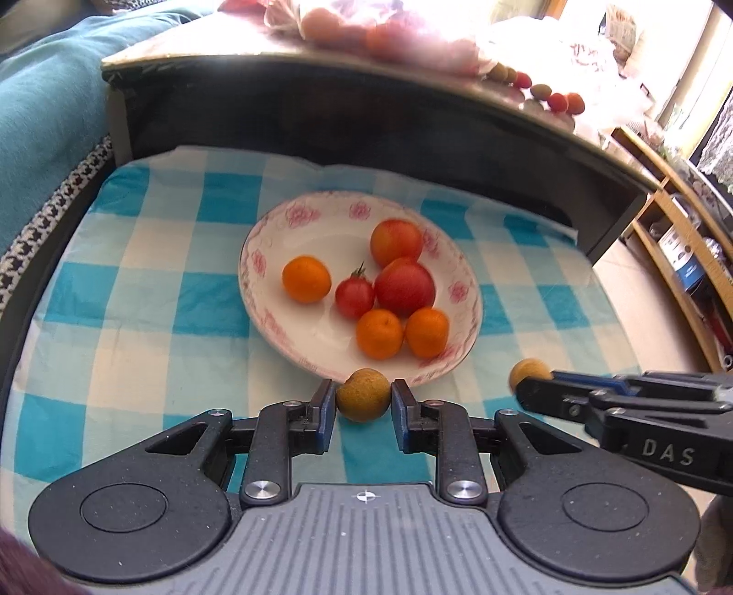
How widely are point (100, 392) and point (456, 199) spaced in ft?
1.21

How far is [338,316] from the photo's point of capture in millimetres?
251

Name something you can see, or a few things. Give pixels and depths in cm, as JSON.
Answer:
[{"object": "flowered white plate", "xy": [261, 293], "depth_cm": 23.0}, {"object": "blue checked cloth", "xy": [138, 293], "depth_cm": 21.8}, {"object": "cherry tomato", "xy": [354, 296], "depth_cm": 24.1}, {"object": "small brown round fruit", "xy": [363, 389], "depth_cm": 14.5}]

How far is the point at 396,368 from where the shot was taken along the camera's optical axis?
0.761 ft

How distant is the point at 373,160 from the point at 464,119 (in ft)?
0.32

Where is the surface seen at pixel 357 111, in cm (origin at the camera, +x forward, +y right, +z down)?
(26.3, -0.7, -17.3)

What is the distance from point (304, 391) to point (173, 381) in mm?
89

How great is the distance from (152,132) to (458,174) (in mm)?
311

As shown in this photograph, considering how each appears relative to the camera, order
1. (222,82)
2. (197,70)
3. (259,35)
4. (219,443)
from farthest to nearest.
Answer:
(259,35), (222,82), (197,70), (219,443)

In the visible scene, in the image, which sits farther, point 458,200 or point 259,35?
point 458,200

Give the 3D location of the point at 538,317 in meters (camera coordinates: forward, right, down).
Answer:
(0.310, 0.172, 0.007)

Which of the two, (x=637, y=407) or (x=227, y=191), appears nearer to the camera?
(x=637, y=407)

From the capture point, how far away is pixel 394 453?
0.21 meters

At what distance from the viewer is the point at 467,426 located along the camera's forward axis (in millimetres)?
90

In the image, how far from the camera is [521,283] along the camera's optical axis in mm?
334

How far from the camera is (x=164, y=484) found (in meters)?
0.06

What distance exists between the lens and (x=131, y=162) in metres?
0.25

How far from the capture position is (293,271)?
231 millimetres
